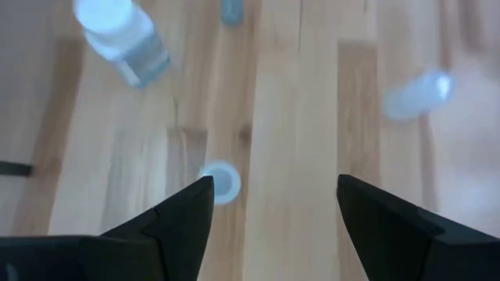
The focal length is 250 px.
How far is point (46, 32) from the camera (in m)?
0.258
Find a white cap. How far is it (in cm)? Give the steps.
Location: (219, 168)
Edges: (211, 162), (232, 199)
Size in the image = √((232 - 211)² + (199 - 162)²) = 43 px
Actual size ≈ 4.2 cm
Distance = focal length · actual size / size in the image = 250 · 4.2 / 43 = 24.4 cm
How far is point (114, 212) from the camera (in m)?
0.233
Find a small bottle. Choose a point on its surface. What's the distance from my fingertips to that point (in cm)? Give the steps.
Where the fingertips would meet: at (275, 187), depth ≈ 11.0 cm
Small bottle: at (419, 97), depth ≈ 22.0 cm
Forward = object depth - fingertip depth = 22.0 - 11.0 = 11.0 cm
Right of the fingertips ≈ 13.6 cm
Down from the fingertips ≈ -5.9 cm
Total distance = √(forward² + right² + down²) = √(11.0² + 13.6² + (-5.9)²) = 18.5 cm
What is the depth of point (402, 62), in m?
0.284
